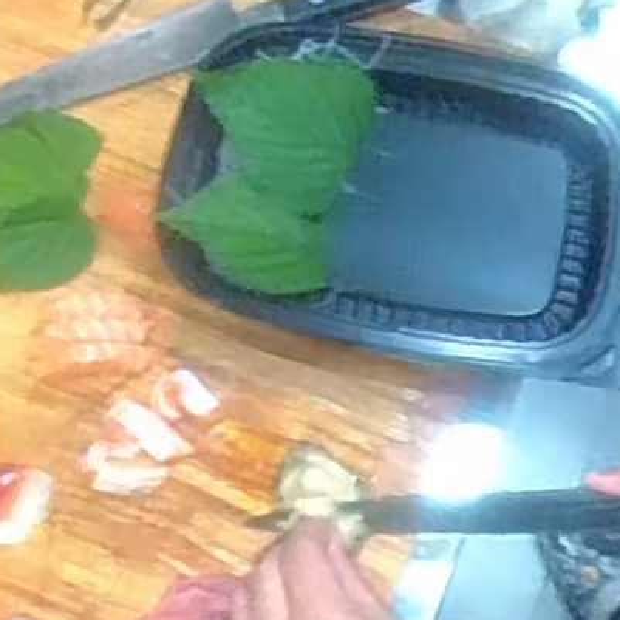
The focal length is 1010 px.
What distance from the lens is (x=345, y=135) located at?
1.824 ft

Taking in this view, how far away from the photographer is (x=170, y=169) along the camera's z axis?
1.706 ft

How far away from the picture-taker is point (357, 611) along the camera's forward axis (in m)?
0.428

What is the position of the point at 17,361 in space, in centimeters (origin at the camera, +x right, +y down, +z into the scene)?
(-15.5, 2.7, 53.0)

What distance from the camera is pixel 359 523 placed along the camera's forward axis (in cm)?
49.3

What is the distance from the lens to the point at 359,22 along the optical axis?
574mm

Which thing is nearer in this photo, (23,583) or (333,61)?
(23,583)

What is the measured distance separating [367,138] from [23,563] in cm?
28.7

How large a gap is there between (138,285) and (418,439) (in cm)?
17.0

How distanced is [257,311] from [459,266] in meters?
0.114

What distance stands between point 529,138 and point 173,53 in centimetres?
20.7

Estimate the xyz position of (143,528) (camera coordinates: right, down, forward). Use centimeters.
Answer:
(-8.3, 10.9, 50.1)

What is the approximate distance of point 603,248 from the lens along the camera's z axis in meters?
0.540

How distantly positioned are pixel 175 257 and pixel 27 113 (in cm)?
13.2

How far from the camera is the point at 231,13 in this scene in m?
0.581

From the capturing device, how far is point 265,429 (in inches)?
20.36

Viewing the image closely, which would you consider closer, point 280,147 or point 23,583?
point 23,583

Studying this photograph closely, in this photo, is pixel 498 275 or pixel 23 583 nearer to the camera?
pixel 23 583

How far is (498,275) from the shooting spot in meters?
0.543

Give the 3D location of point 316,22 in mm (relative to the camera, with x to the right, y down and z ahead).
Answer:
(3, -160, 556)

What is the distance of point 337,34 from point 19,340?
0.786 feet
